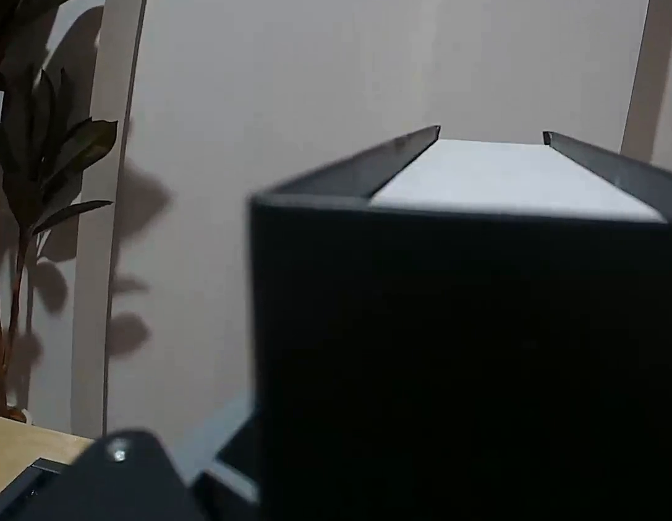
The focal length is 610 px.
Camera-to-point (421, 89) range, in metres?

1.57 meters

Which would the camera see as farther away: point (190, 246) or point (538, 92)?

point (190, 246)

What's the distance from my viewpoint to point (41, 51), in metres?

1.51 meters

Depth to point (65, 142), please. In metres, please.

1.50 meters

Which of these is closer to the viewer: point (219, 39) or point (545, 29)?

point (545, 29)

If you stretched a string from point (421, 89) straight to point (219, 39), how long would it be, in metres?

0.55 meters

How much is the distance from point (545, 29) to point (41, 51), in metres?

1.22 meters

